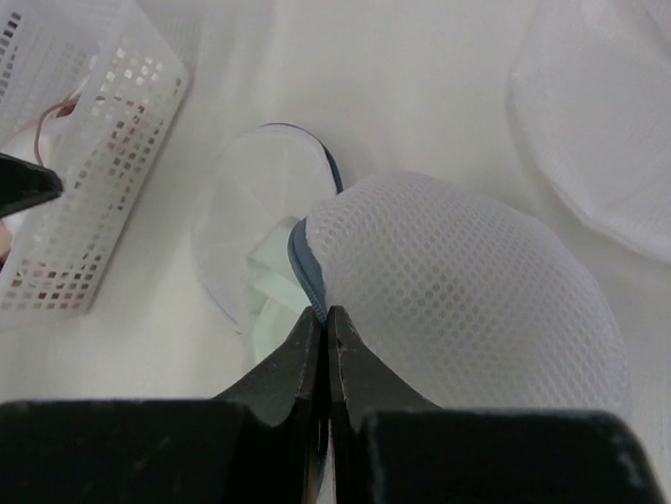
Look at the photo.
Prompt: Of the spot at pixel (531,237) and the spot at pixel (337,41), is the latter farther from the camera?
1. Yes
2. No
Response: 1

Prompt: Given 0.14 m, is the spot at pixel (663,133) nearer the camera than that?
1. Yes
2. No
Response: 2

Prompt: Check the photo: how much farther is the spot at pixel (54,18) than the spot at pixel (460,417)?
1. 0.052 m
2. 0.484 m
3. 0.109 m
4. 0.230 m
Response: 2

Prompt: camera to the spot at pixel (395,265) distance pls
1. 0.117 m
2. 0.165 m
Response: 2

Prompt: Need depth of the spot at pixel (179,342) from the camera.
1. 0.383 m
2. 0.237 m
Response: 1

